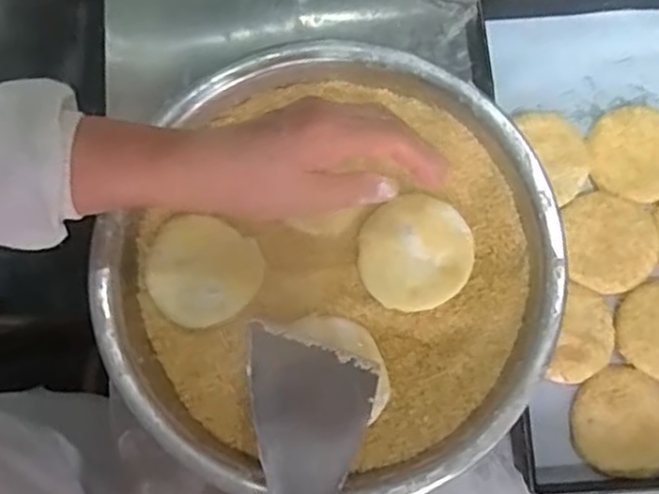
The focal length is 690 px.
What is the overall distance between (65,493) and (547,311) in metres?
0.368

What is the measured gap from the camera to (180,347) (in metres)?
0.515

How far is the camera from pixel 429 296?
508 millimetres

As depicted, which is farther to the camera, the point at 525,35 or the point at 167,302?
the point at 525,35

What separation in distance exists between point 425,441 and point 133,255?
0.838 ft

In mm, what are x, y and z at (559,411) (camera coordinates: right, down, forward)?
(187, 134, 554)

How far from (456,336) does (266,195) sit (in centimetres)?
19.1

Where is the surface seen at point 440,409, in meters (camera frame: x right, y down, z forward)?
(0.079, 0.115, 0.491)

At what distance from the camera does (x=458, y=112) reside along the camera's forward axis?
51.6cm

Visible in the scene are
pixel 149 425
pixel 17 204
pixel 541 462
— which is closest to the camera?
pixel 17 204

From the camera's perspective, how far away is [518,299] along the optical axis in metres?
0.496

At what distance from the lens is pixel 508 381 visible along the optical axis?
47.9 centimetres

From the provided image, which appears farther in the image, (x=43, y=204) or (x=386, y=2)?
(x=386, y=2)

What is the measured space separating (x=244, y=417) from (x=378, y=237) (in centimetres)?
16.2

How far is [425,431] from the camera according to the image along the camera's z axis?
1.592 feet

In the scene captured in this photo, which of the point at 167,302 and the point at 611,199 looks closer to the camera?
the point at 167,302

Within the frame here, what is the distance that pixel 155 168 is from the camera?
0.393 m

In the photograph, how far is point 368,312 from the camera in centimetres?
52.2

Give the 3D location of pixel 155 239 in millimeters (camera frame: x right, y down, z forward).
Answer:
(-128, -6, 521)

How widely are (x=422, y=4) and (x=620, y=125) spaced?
0.209 m

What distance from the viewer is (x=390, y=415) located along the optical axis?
1.635 ft

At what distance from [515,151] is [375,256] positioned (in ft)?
0.421

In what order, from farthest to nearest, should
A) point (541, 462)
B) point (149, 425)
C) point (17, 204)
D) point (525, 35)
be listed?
1. point (525, 35)
2. point (541, 462)
3. point (149, 425)
4. point (17, 204)
